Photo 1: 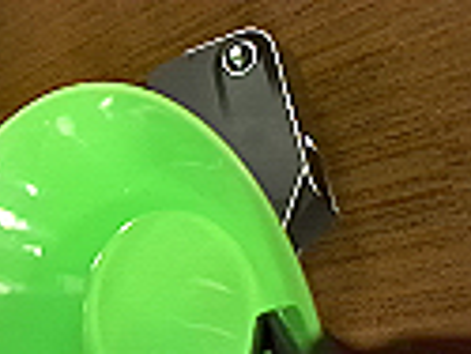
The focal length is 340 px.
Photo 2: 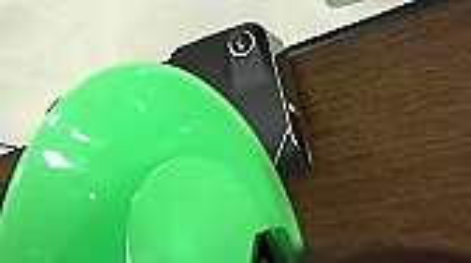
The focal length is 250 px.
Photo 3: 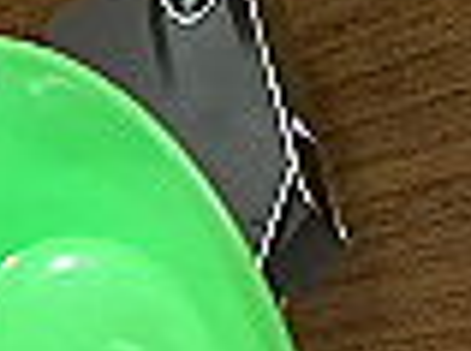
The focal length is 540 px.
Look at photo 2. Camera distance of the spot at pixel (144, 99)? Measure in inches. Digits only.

6.8

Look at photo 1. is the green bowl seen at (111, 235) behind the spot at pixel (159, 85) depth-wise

No.

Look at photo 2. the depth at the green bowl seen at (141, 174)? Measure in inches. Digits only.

7.6

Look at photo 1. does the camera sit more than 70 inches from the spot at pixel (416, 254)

No.

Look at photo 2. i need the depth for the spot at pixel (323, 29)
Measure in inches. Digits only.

31.4

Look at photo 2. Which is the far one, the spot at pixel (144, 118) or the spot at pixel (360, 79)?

spot at pixel (360, 79)

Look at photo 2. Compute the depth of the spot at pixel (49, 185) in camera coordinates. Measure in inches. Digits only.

7.0

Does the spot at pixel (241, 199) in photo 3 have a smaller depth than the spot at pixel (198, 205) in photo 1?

No.

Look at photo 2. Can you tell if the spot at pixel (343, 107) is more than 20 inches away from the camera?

Yes.

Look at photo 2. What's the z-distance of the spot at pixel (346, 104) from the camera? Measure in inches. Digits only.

28.0

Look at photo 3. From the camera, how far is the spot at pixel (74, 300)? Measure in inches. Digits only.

7.1

